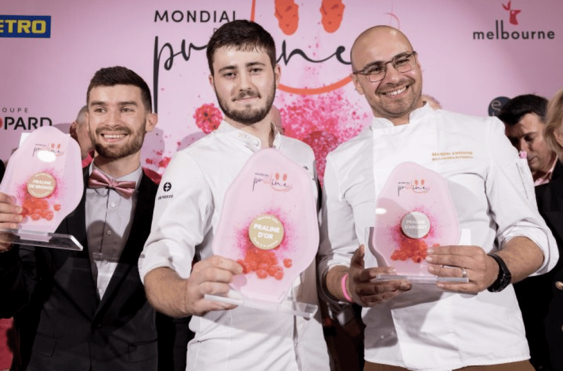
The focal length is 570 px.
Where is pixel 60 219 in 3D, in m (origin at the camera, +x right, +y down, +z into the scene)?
(-0.70, 0.11, 1.80)

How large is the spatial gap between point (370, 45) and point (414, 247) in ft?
2.60

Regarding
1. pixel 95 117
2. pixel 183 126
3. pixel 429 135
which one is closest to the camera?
pixel 429 135

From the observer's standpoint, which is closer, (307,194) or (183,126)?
(307,194)

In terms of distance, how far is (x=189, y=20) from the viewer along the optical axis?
2.84 metres

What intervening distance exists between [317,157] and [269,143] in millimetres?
752

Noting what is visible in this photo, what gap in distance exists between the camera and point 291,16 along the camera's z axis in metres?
2.82

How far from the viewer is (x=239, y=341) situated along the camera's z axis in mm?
1772

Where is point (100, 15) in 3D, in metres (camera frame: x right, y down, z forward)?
(-0.91, -0.85, 2.85)

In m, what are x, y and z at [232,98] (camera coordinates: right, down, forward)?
(-0.17, -0.30, 1.95)

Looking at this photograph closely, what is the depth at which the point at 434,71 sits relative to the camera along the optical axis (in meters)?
2.83

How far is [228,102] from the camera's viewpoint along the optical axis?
196 centimetres

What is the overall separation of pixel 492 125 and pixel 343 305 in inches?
36.0

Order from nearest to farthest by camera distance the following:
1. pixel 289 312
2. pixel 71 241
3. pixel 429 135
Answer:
pixel 289 312 → pixel 71 241 → pixel 429 135

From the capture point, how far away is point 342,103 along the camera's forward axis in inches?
110

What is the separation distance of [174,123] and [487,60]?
159 centimetres

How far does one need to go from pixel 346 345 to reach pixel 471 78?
1444mm

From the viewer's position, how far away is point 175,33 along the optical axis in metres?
2.83

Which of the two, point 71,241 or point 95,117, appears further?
point 95,117

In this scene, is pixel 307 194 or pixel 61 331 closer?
pixel 307 194

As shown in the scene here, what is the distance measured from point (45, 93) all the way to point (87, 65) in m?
0.25

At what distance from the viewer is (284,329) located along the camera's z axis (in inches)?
70.5

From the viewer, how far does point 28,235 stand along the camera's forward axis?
1707mm
